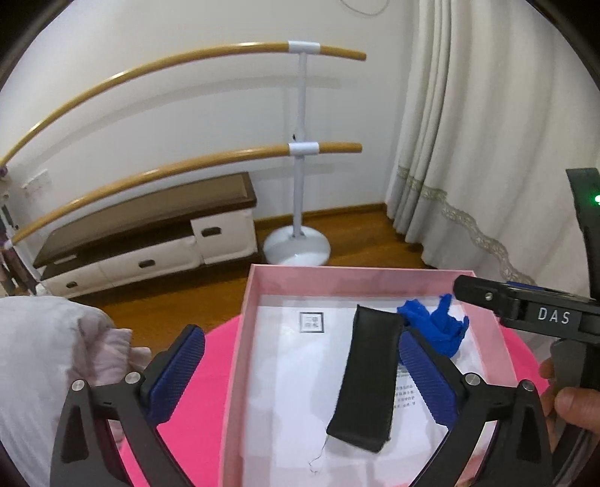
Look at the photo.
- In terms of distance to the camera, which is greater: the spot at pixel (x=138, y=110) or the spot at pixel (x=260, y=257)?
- The spot at pixel (x=260, y=257)
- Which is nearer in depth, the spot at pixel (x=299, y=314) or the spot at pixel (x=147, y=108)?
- The spot at pixel (x=299, y=314)
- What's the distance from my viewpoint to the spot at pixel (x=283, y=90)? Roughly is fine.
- 1034 mm
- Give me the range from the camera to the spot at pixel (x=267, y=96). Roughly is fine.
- 1033 mm
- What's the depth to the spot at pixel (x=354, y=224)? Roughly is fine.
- 1669 mm
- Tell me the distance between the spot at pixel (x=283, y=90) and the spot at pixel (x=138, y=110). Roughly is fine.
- 794 mm
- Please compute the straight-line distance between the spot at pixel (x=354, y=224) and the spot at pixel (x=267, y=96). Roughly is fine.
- 1054 mm
